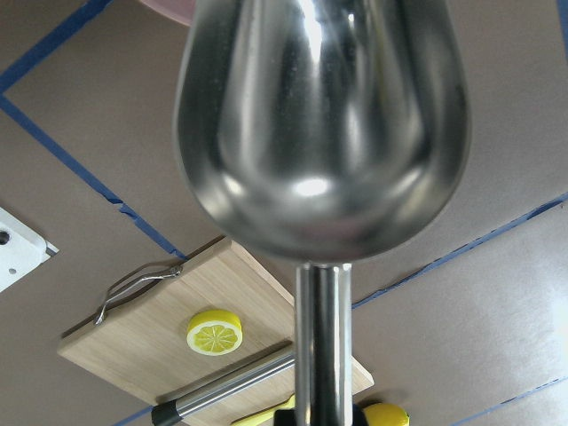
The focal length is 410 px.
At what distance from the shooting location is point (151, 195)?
369 mm

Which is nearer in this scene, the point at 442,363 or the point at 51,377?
the point at 51,377

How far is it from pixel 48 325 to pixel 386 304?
38.4 centimetres

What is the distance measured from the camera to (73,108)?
315 mm

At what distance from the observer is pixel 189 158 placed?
0.117 metres

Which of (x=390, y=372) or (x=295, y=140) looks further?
(x=390, y=372)

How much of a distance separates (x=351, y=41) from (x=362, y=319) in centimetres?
45.8

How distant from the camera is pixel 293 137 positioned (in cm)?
9.8

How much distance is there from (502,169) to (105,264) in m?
0.404

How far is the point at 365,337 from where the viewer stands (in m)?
0.533

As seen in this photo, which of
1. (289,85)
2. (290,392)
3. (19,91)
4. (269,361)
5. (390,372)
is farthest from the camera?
(390,372)

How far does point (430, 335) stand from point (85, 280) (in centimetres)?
43.1

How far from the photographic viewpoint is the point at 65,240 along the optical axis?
384mm

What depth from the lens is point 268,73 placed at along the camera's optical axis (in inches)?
3.82

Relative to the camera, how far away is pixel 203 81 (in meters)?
0.108

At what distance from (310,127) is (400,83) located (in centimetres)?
2.7

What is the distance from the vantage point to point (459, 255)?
467 millimetres

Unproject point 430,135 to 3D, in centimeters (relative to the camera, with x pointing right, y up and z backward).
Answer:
(3.9, 2.1, -11.1)

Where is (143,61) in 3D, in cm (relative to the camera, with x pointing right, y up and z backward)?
(-10.4, 11.0, -30.2)

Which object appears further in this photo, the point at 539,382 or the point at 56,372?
the point at 539,382

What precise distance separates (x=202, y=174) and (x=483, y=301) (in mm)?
510

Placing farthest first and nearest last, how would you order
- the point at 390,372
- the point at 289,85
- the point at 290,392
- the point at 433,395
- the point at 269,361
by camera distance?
the point at 433,395
the point at 390,372
the point at 290,392
the point at 269,361
the point at 289,85

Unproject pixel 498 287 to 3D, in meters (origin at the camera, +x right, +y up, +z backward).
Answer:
(0.266, -0.095, -0.511)
